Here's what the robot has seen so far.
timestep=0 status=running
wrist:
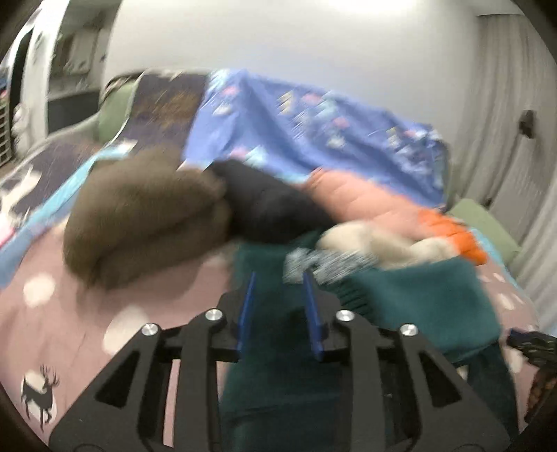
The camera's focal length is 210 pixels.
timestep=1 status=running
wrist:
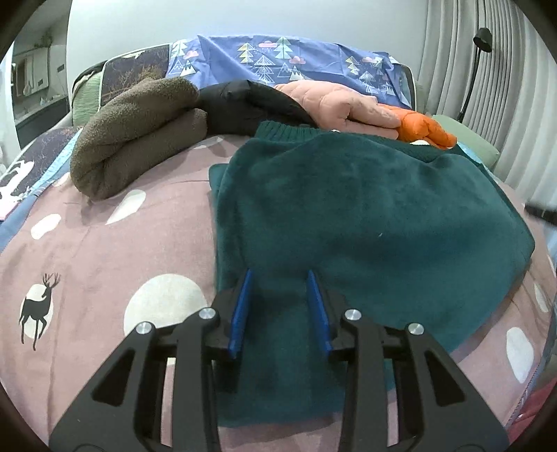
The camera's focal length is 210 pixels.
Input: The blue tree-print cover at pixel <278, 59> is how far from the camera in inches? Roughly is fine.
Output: 35
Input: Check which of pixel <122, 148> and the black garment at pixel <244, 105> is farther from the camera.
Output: black garment at pixel <244, 105>
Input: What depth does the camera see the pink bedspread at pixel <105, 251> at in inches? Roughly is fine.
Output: 6
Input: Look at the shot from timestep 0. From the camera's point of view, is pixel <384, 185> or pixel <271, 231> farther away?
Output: pixel <384, 185>
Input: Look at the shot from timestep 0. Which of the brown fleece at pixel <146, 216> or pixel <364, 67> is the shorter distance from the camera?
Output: brown fleece at pixel <146, 216>
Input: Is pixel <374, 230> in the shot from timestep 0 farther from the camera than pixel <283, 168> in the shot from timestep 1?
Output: Yep.
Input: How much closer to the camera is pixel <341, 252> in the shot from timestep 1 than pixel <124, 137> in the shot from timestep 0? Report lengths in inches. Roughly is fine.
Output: 30
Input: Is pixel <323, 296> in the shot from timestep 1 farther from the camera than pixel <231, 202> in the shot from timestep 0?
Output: Nope.
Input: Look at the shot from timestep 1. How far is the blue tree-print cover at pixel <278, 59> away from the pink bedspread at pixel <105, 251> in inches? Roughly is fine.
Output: 45
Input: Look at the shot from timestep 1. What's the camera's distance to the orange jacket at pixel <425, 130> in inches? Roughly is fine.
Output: 15
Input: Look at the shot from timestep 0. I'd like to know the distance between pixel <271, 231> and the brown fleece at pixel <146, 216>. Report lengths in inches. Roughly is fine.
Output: 6
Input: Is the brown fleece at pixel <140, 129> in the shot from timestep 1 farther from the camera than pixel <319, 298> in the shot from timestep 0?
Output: Yep.
